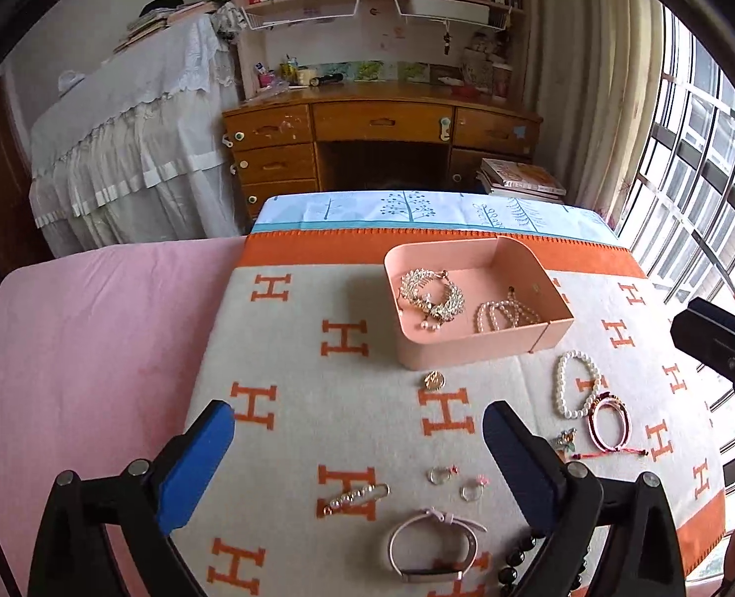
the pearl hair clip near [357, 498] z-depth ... 7.7 inches.
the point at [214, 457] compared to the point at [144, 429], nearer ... The point at [214, 457].
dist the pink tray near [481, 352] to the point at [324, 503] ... 7.3 inches.
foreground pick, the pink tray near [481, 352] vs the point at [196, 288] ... The pink tray near [481, 352].
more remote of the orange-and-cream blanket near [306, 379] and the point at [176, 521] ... The orange-and-cream blanket near [306, 379].
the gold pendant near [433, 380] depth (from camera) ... 10.2 inches.
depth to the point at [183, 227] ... 45.0 inches.
